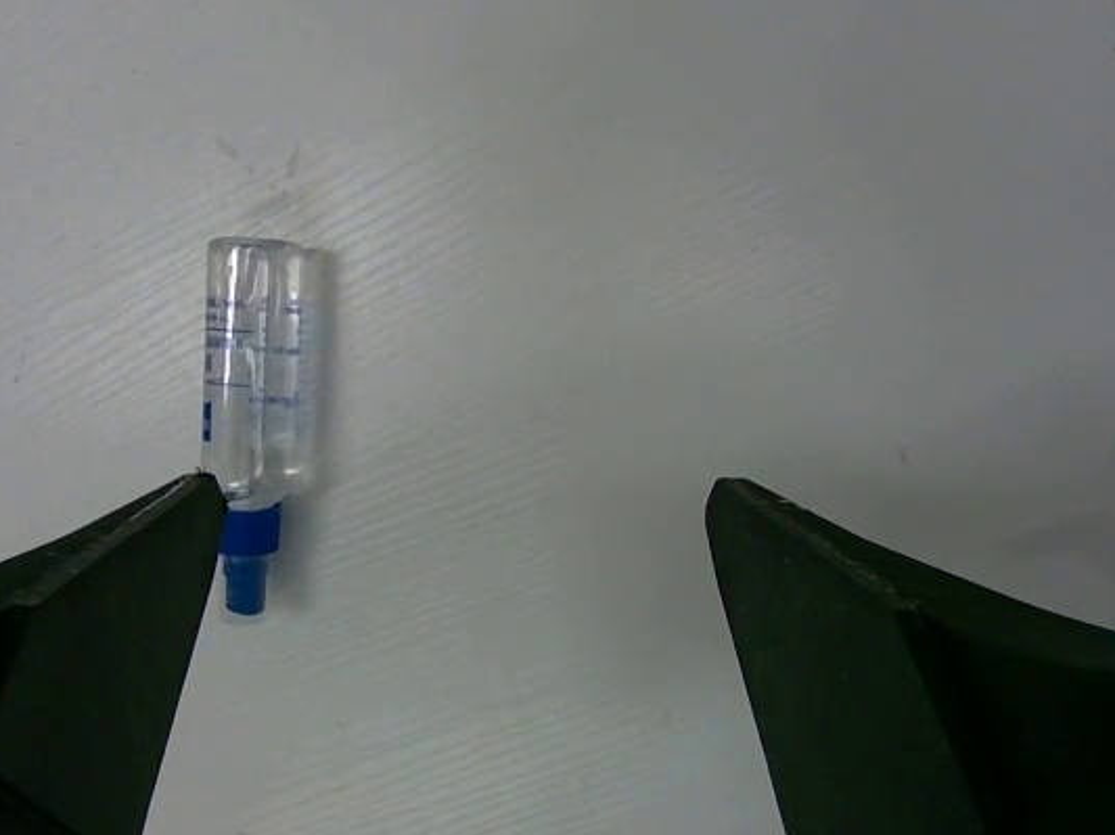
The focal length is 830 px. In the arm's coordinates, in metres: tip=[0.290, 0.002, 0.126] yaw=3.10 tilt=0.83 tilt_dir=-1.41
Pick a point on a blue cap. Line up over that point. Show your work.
Blue cap: pixel (249, 538)
Spot straight below the gripper: (549, 424)
Offset right in the picture ≈ -0.098 m
Offset up in the picture ≈ -0.038 m
Picture right, in the arm's axes = (cos(yaw), sin(yaw)) = (cos(3.10), sin(3.10)) = (-0.999, 0.042)
Picture up, in the arm's axes = (-sin(yaw), cos(yaw)) = (-0.042, -0.999)
Move = offset right × picture right + offset up × picture up = -0.098 × (-0.999, 0.042) + (-0.038) × (-0.042, -0.999) = (0.099, 0.034) m
New position = tip + move = (0.290, 0.002) + (0.099, 0.034) = (0.389, 0.036) m
Length of the move = √(0.099² + 0.034²) = 0.105 m
Lined up already (within 0.02 m)? 0.105 ≥ 0.02, so no
